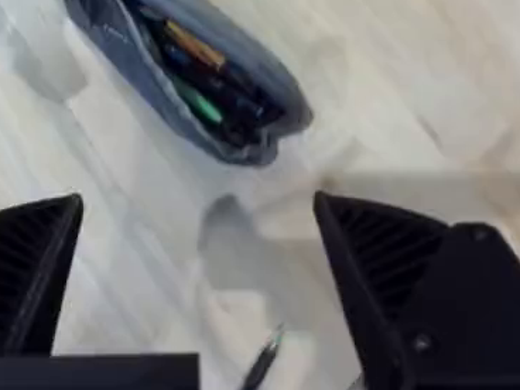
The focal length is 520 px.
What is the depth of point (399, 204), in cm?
39.6
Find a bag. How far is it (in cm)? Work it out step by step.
Location: (185, 57)
Edge pixels: (135, 88), (210, 3)
Size in the image = √((210 - 135)² + (88 - 3)²) = 113 px
Real size ≈ 9.0 cm
Depth = focal length × real size / size in the image = 520 × 9.0 / 113 = 41.4 cm
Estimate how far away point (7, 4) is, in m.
0.486
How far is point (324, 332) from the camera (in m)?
0.409
